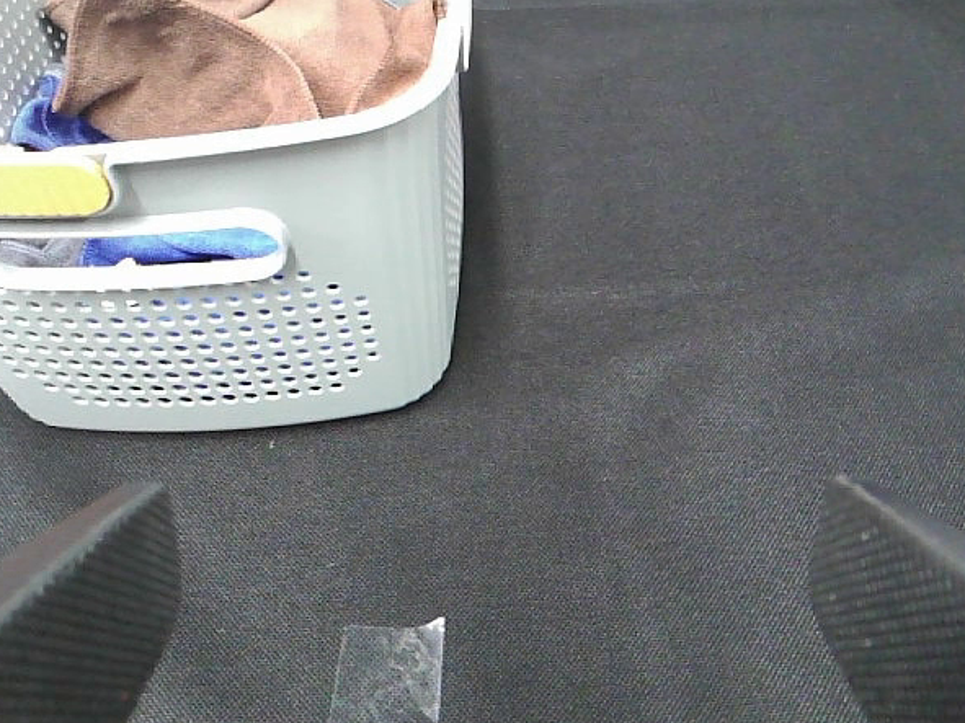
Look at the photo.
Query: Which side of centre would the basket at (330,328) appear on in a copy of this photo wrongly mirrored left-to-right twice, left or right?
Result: Left.
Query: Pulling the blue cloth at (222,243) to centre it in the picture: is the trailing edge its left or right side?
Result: Left.
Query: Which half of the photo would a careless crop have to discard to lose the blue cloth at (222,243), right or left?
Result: Left.
